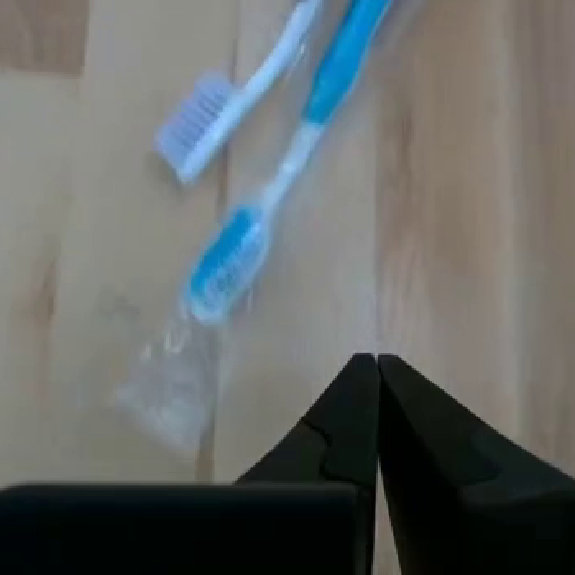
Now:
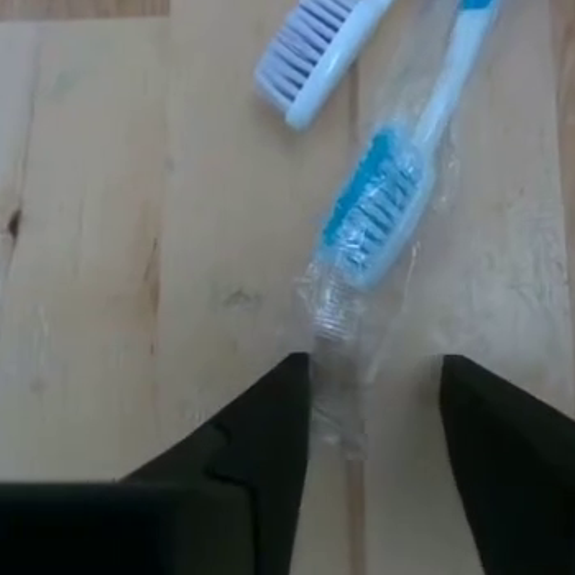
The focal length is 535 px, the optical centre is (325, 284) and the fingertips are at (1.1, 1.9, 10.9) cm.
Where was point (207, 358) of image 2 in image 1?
[91, 358]
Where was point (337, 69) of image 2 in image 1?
[213, 148]
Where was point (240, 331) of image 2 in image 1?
[121, 337]
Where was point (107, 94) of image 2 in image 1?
[22, 137]
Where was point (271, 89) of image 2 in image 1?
[165, 153]
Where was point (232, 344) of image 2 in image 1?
[114, 346]
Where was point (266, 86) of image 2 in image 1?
[162, 150]
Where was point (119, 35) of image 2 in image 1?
[37, 89]
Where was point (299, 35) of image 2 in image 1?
[186, 118]
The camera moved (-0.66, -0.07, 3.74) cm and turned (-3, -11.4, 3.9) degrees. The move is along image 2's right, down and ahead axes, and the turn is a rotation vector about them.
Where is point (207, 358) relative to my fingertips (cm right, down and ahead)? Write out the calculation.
Same point in image 1: (91, 358)
Lens distortion: small
Without the rotation = (91, 358) rotated by (3, 11.4, -3.9) degrees = (214, 337)
Parallax in y = 337 - 358 = -21 px
Pixels from centre = 337 - 284 = 53 px
Depth = (focal length * move down - pixels from centre * move ahead) / parallax = (535 * (-0.07) - 53 * 3.74) / (-21) = (-37.45 - 198.22) / (-21) = -235.67 / (-21) = 11.2 cm
Right of the camera = (x - centre x) * depth / focal length = (207 - 325) * 11.2 / 535 = -2.5 cm
Down from the camera = (y - centre y) * depth / focal length = (358 - 284) * 11.2 / 535 = 1.5 cm
Offset = (right, down, depth) - fingertips = (-2.5, 1.5, 11.2) - (1.1, 1.9, 10.9) = (-3.6, -0.4, 0.3) cm
Between the fingers? maybe
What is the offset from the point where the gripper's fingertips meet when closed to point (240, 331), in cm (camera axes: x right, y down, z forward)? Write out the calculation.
Same point in image 1: (121, 337)
Lens distortion: small
Without the rotation = (121, 337) rotated by (3, 11.4, -3.9) degrees = (239, 316)
Parallax in y = 316 - 331 = -15 px
Pixels from centre = 316 - 284 = 32 px
Depth = (focal length * move down - pixels from centre * move ahead) / parallax = (535 * (-0.07) - 32 * 3.74) / (-15) = (-37.45 - 119.68) / (-15) = -157.13 / (-15) = 10.5 cm
Right of the camera = (x - centre x) * depth / focal length = (240 - 325) * 10.5 / 535 = -1.7 cm
Down from the camera = (y - centre y) * depth / focal length = (331 - 284) * 10.5 / 535 = 0.9 cm
Offset = (right, down, depth) - fingertips = (-1.7, 0.9, 10.5) - (1.1, 1.9, 10.9) = (-2.8, -1.0, -0.4) cm
Between the fingers? maybe
